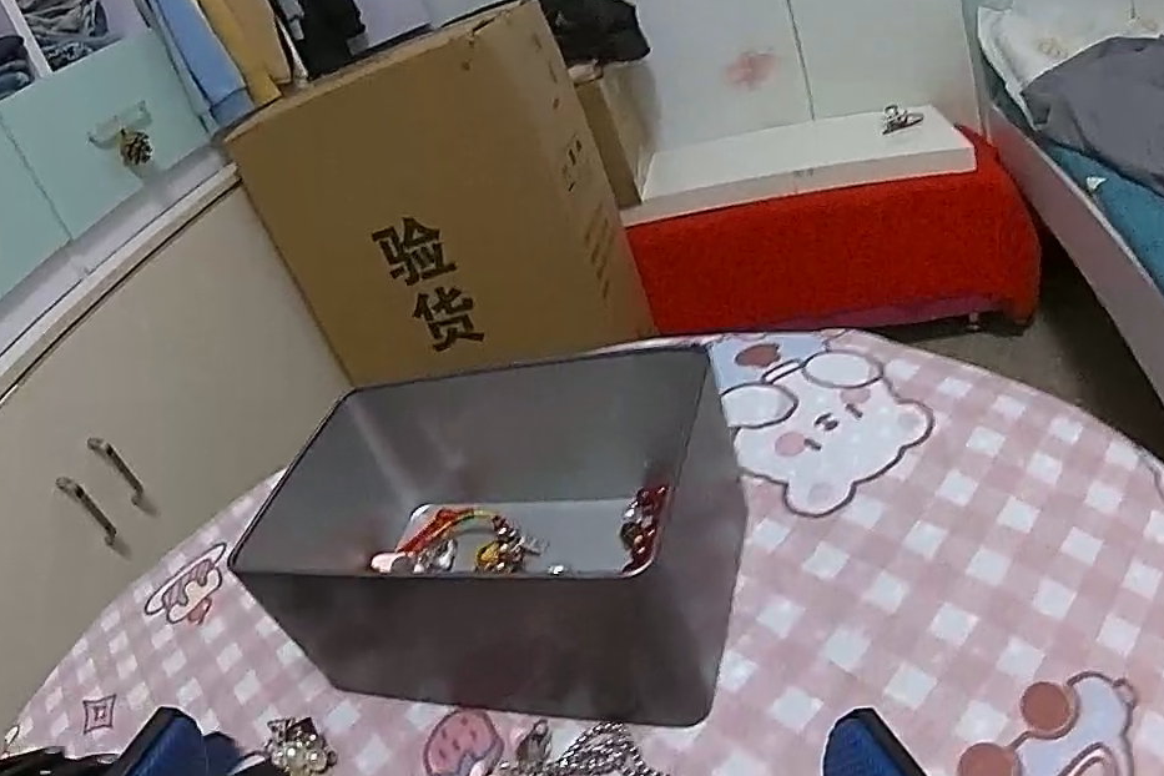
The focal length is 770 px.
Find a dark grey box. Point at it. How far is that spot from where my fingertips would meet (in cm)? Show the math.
Where the fingertips would meet: pixel (517, 714), depth ≈ 12.9 cm
Dark grey box: pixel (552, 446), depth ≈ 28.1 cm
Forward = object depth − fingertip depth = 28.1 − 12.9 = 15.2 cm
Right of the fingertips ≈ 1.4 cm
Down from the fingertips ≈ -5.7 cm
Total distance = √(forward² + right² + down²) = √(15.2² + 1.4² + (-5.7)²) = 16.3 cm
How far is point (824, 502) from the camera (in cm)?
25.0
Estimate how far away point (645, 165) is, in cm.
143.5
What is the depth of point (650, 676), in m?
0.198
